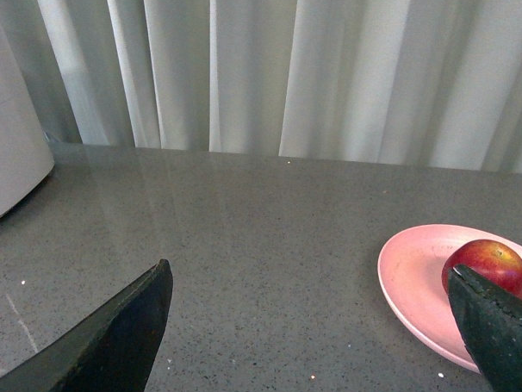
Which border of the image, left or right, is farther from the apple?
left

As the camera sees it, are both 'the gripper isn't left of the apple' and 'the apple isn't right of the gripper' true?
no

